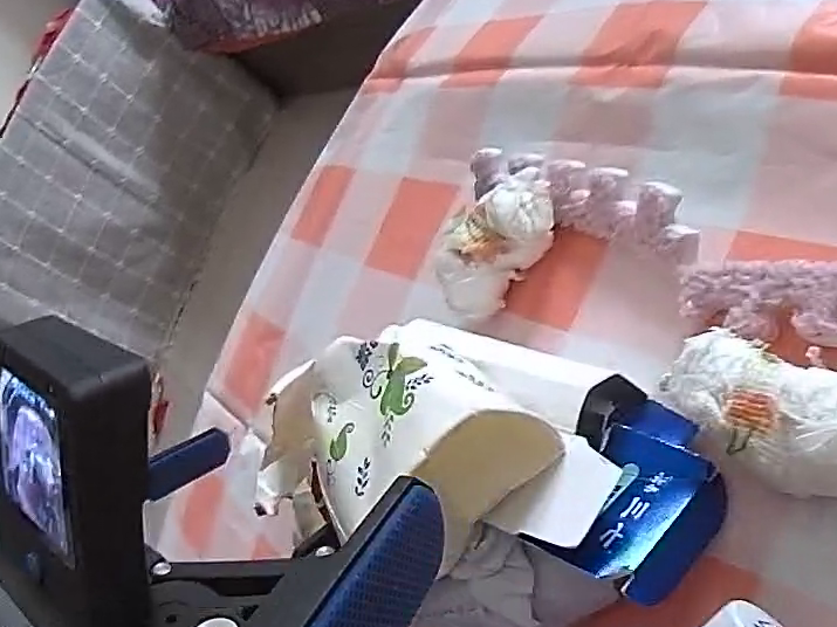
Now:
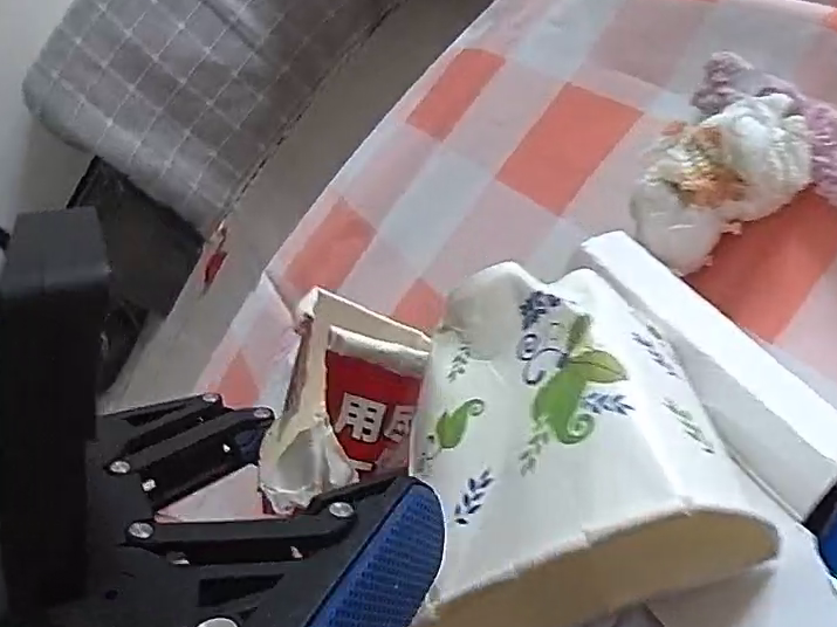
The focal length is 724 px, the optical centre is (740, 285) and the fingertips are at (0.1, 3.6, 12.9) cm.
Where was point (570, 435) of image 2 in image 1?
[403, 409]
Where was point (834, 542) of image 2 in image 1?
[614, 448]
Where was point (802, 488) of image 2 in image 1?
[568, 410]
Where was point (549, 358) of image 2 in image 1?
[381, 377]
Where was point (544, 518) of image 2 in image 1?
[400, 462]
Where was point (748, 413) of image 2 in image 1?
[524, 382]
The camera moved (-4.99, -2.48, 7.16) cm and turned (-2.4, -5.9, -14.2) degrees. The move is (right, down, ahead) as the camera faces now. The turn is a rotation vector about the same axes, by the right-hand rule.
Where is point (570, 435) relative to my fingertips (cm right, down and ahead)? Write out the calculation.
Same point in image 1: (403, 409)
Lens distortion: large, but it mostly cancels out here
With the camera's turn undone = (403, 409) rotated by (2.4, 5.9, 14.2) degrees = (475, 300)
Disparity in y = 300 − 435 = -135 px
Pixels from centre = 300 − 285 = 15 px
Depth = (focal length × move down − pixels from centre × move ahead) ÷ disparity = (724 × (-2.48) − 15 × 7.16) ÷ (-135) = (-1795.52 − 107.4) ÷ (-135) = -1902.92 ÷ (-135) = 14.1 cm
Right of the camera = (x − centre x) × depth ÷ focal length = (570 − 740) × 14.1 ÷ 724 = -3.3 cm
Down from the camera = (y − centre y) × depth ÷ focal length = (435 − 285) × 14.1 ÷ 724 = 2.9 cm
Offset = (right, down, depth) − fingertips = (-3.3, 2.9, 14.1) − (0.1, 3.6, 12.9) = (-3.4, -0.7, 1.2) cm
If I closed now, would that point be between the fingertips? maybe
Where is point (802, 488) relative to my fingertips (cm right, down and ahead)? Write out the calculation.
Same point in image 1: (568, 410)
Lens distortion: small
With the camera's turn undone = (568, 410) rotated by (2.4, 5.9, 14.2) degrees = (624, 341)
Disparity in x = 624 − 802 = -178 px
Pixels from centre = 624 − 740 = -116 px
Depth = (focal length × move right − pixels from centre × move ahead) ÷ disparity = (724 × (-4.99) − (-116) × 7.16) ÷ (-178) = (-3612.76 − (-830.56)) ÷ (-178) = -2782.2 ÷ (-178) = 15.6 cm
Right of the camera = (x − centre x) × depth ÷ focal length = (802 − 740) × 15.6 ÷ 724 = 1.3 cm
Down from the camera = (y − centre y) × depth ÷ focal length = (488 − 285) × 15.6 ÷ 724 = 4.4 cm
Offset = (right, down, depth) − fingertips = (1.3, 4.4, 15.6) − (0.1, 3.6, 12.9) = (1.2, 0.8, 2.7) cm
If I closed now, would that point be between the fingertips? no
